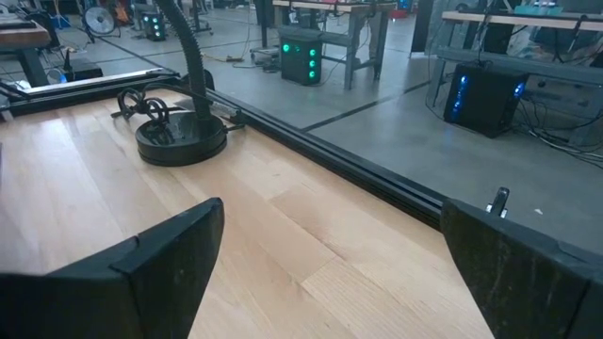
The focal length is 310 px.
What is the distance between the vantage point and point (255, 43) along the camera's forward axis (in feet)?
15.101

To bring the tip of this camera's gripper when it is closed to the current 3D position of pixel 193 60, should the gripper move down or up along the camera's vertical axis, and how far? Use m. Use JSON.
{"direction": "up", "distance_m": 0.168}

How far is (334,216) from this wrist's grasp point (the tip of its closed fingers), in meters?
0.231

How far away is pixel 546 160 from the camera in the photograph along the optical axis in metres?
2.031

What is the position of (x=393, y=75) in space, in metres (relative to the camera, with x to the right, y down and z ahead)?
(1.125, -1.158, 3.720)

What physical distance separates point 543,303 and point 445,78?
3.110 m

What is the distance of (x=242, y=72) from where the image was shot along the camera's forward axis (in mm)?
3861

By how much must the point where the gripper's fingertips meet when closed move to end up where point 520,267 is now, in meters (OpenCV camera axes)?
(0.041, 0.004, -0.038)

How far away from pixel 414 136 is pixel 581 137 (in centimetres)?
123.2

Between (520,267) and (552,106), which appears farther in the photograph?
(552,106)

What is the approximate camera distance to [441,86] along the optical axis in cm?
282.3

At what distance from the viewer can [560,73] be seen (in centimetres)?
197.3

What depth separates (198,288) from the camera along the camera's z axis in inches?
3.78

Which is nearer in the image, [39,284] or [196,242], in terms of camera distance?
[39,284]

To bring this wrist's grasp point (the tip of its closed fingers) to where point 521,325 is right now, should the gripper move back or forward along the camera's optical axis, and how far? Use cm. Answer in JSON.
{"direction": "back", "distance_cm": 3.7}

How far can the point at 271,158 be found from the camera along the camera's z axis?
1.450 ft

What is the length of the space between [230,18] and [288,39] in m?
2.254

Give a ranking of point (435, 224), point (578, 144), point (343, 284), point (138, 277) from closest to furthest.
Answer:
1. point (138, 277)
2. point (343, 284)
3. point (435, 224)
4. point (578, 144)

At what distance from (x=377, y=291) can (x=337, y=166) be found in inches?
7.51

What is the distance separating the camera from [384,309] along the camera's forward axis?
0.239 metres

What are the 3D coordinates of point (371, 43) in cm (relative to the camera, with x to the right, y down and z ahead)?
(82.7, -148.9, 357.2)

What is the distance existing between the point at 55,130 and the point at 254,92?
2761mm

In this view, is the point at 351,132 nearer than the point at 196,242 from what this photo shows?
No

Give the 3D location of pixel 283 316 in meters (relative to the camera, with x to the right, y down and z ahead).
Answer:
(-0.014, 0.112, 0.232)

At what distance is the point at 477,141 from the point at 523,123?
0.637 metres

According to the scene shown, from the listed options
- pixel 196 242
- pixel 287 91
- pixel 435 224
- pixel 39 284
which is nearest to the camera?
pixel 39 284

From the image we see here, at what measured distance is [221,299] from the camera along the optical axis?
244 mm
